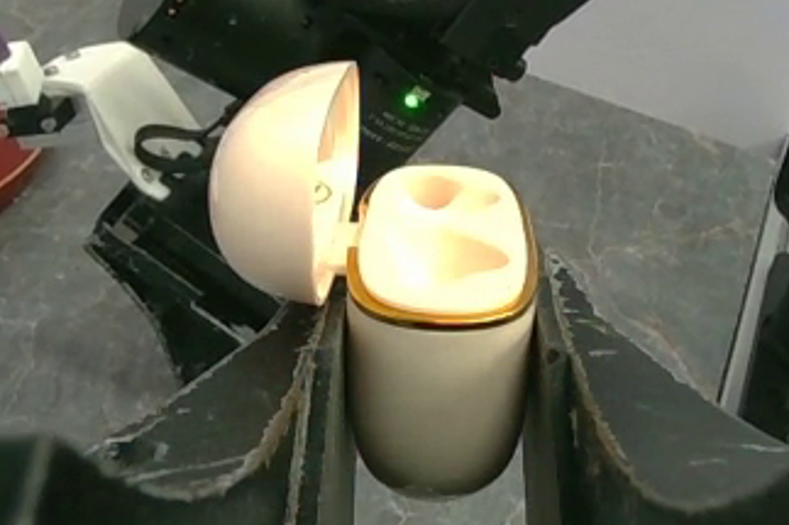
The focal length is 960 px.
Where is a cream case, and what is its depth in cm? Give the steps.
Position in the image: (436, 250)
Opposite edges: (271, 82), (517, 441)
Span in the image = √((517 − 271)² + (441 − 82)²) = 435 px
Physical span ≈ 5.1 cm
Depth = focal length × physical span / span in the image = 960 × 5.1 / 435 = 11.3 cm
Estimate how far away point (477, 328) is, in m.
0.10
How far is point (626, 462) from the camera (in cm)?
7.0
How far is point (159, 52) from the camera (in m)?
0.31
